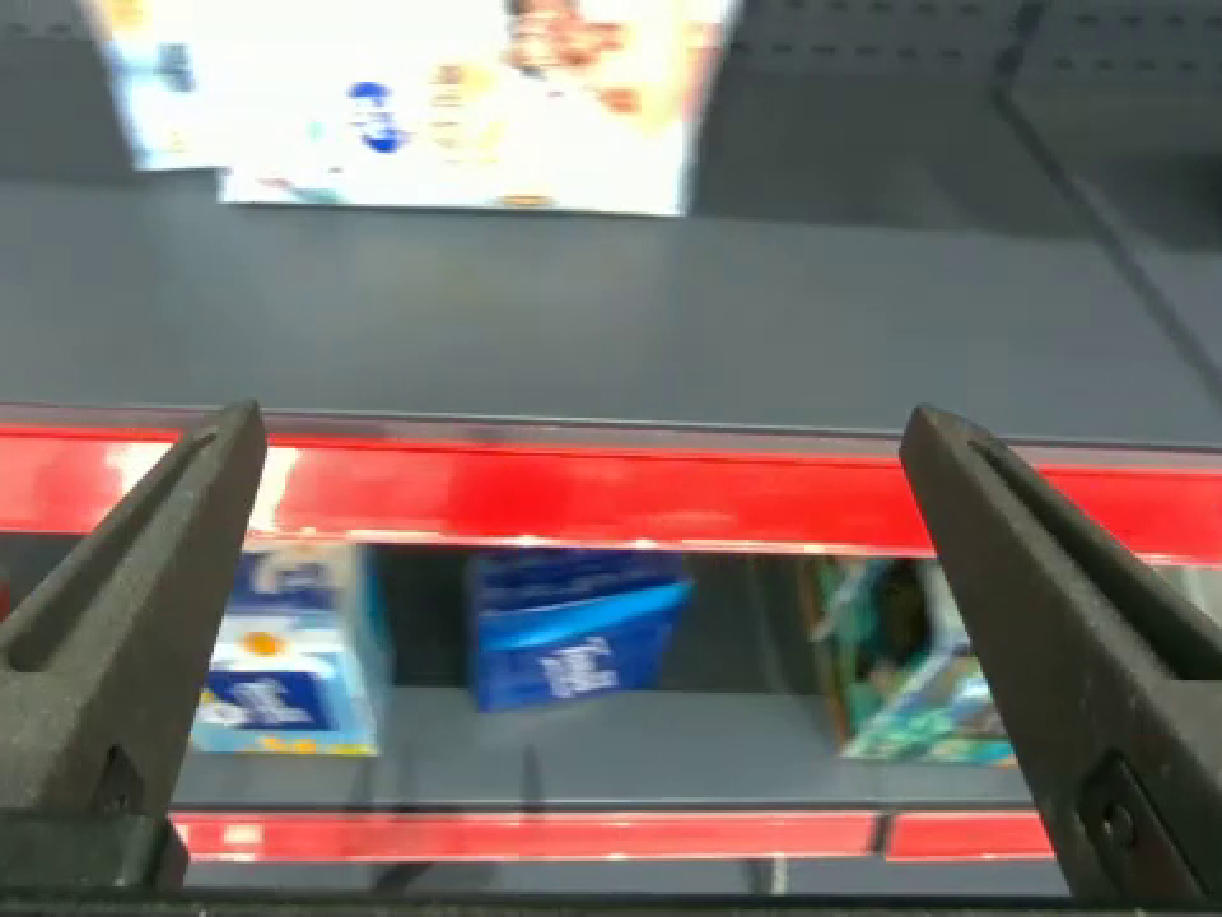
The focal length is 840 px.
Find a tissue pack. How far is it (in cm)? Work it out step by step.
Pixel: (418, 103)
Edge pixels: (212, 106), (703, 106)
Span in the image = 703 - 212 = 491 px
Real span ≈ 20.1 cm
Distance = focal length × real span / span in the image = 840 × 20.1 / 491 = 34.4 cm
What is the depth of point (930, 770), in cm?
64.9
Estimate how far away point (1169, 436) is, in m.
0.315
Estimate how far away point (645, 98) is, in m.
0.343
